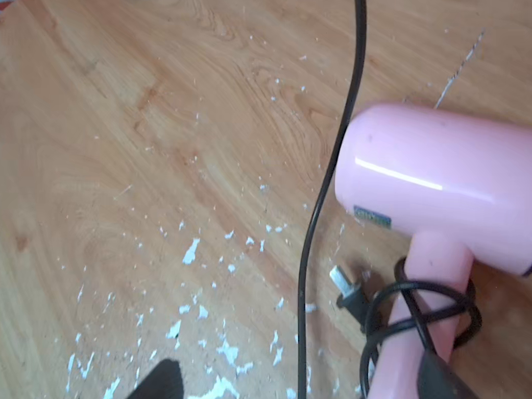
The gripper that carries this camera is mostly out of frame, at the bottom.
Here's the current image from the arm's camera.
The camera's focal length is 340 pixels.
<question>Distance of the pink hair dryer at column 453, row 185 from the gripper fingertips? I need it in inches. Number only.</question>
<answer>6</answer>
